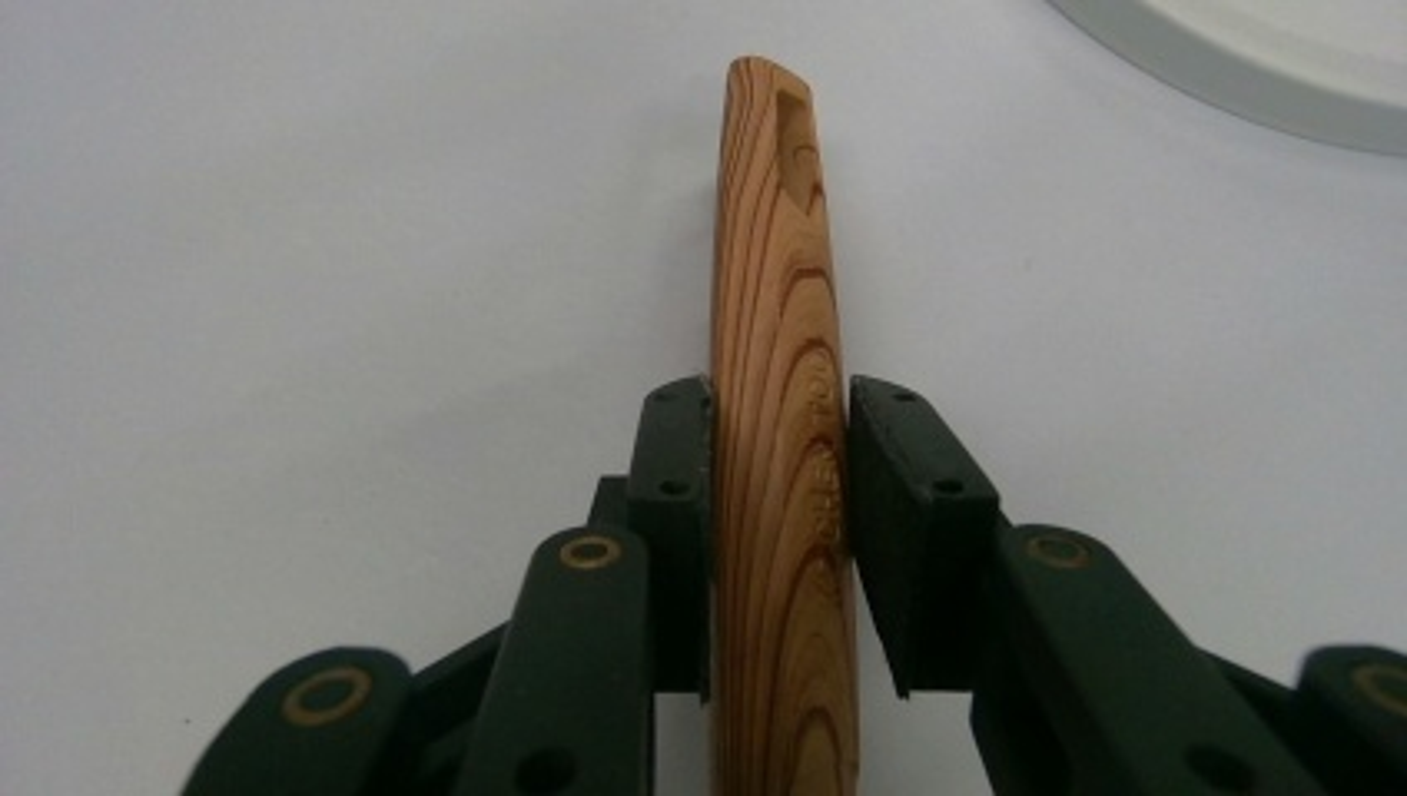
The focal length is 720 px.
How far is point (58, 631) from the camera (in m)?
0.117
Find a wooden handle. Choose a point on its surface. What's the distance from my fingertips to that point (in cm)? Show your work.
Where the fingertips would meet: at (765, 446), depth ≈ 11.4 cm
Wooden handle: at (781, 333), depth ≈ 9.5 cm
Ahead = object depth - fingertip depth = 9.5 - 11.4 = -1.9 cm
Right of the fingertips ≈ 0.1 cm
Down from the fingertips ≈ -1.6 cm
Straight-line distance = √(ahead² + right² + down²) = √((-1.9)² + 0.1² + (-1.6)²) = 2.5 cm
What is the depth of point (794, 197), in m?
0.103
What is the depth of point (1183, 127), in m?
0.143
